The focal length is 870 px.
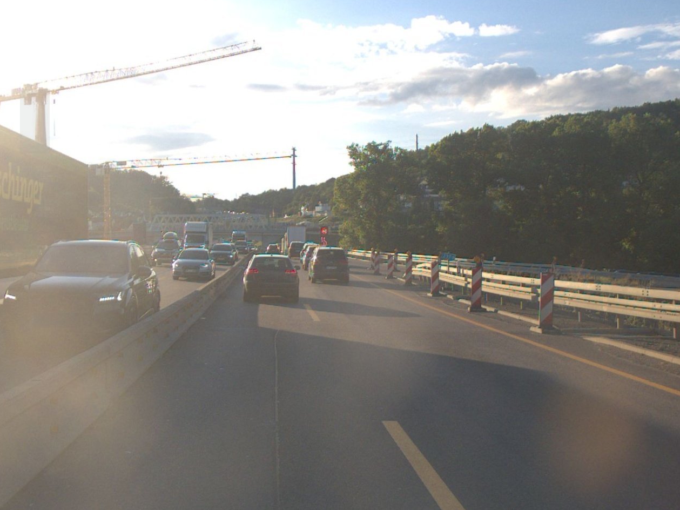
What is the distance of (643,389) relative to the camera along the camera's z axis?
10.7m

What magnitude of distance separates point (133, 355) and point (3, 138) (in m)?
9.49

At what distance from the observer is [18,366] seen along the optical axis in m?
11.7

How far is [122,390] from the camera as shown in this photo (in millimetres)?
8995

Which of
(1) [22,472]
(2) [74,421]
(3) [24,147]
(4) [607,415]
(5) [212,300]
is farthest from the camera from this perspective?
(5) [212,300]

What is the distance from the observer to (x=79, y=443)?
271 inches

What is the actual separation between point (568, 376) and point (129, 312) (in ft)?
21.9

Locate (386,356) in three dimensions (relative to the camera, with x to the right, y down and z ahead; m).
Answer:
(0.71, 1.50, 13.45)

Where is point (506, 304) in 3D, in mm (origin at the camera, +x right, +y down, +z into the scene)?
(5061, 1439, 26820)

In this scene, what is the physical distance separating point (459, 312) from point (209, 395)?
15.0 metres

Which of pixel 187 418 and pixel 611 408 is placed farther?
pixel 611 408

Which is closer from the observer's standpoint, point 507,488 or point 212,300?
point 507,488

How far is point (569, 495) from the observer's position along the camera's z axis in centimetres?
583

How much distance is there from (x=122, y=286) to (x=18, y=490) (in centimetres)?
883

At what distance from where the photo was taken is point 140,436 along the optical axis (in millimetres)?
7302

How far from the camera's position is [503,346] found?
15.2m

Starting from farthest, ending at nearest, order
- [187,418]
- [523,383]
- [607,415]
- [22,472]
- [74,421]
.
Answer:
[523,383] → [607,415] → [187,418] → [74,421] → [22,472]

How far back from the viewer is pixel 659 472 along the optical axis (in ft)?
21.2

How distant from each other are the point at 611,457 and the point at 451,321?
14.0 m

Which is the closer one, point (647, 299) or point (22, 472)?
point (22, 472)

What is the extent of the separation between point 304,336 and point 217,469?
1024cm

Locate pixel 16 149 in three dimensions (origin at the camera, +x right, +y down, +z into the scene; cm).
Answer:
(-713, -220, 1887)

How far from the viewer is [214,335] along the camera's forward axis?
53.7 ft
